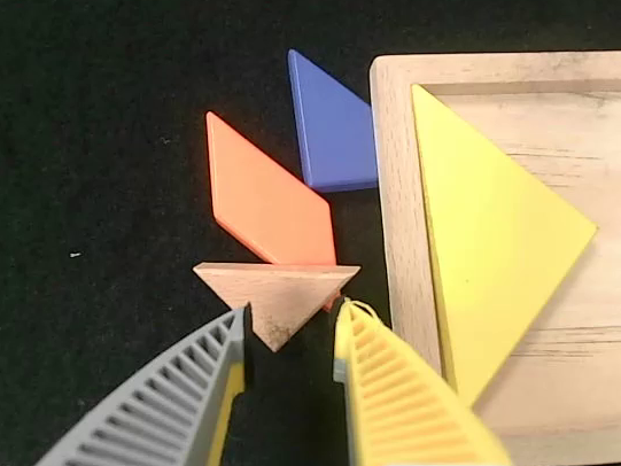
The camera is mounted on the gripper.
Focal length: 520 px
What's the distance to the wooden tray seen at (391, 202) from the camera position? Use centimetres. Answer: 15.9cm
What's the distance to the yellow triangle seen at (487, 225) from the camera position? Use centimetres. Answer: 15.6cm
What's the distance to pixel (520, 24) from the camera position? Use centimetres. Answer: 18.5cm
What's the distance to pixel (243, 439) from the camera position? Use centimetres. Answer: 14.6cm
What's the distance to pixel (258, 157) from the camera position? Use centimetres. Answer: 16.1cm
